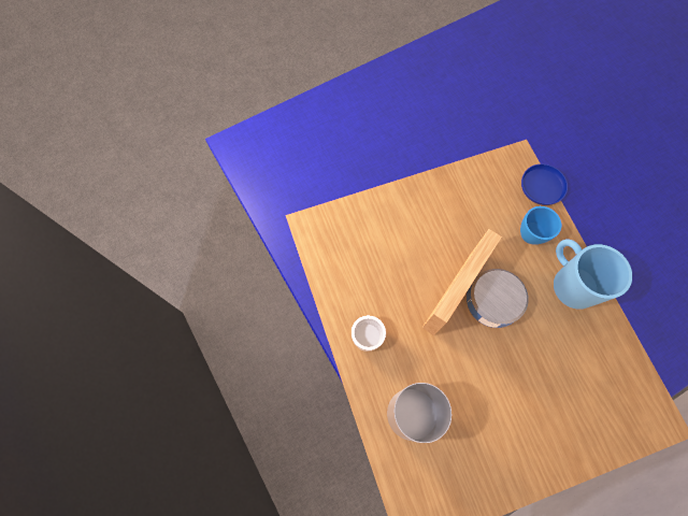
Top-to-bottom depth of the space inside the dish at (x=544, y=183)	1.0 centimeters
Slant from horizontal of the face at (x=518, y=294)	0°
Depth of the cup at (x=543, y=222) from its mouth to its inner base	4.0 centimeters
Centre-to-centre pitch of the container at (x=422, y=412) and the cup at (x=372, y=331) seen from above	12.6 centimeters
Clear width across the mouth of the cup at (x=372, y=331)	4.1 centimeters
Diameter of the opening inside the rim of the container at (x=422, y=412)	6.8 centimeters
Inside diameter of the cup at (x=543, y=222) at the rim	5.0 centimeters
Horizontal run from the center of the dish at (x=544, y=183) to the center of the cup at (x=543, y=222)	8.9 centimeters
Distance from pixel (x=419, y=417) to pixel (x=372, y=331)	13.8 centimeters
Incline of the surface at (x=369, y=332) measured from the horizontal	1°
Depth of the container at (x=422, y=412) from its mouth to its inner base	9.3 centimeters
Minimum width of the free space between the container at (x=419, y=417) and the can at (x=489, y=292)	13.6 centimeters
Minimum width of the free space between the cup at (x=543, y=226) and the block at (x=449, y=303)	6.7 centimeters
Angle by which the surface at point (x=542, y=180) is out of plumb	90°
